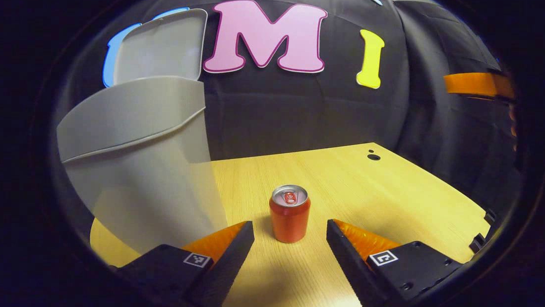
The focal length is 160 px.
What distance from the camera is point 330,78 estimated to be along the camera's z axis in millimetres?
449

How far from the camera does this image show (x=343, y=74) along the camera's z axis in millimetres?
443

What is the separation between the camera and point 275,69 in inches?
16.27

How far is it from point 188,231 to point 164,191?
0.063 metres

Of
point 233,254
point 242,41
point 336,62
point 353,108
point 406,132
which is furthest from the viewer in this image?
point 406,132

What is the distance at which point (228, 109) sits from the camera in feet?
1.516

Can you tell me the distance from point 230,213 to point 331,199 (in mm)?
247

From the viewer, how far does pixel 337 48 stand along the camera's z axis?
0.385 m

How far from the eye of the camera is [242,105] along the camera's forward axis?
46.6 centimetres

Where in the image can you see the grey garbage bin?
(140, 167)

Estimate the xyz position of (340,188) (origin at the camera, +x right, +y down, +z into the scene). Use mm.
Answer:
(187, 111, 398)

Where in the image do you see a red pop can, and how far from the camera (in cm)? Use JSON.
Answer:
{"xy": [289, 213], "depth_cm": 22.0}

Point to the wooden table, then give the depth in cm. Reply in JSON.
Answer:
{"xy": [398, 192], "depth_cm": 34.2}

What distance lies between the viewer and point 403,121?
1.955ft

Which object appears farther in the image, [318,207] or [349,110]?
[349,110]

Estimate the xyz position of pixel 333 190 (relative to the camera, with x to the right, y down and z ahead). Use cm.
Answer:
(16.3, 11.4, 39.4)

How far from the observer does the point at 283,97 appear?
472 mm

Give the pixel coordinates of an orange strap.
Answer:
[472,84]

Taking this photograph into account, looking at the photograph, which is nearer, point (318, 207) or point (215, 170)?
point (318, 207)

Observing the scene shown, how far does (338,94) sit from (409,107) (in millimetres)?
470

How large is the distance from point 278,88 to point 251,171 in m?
0.311
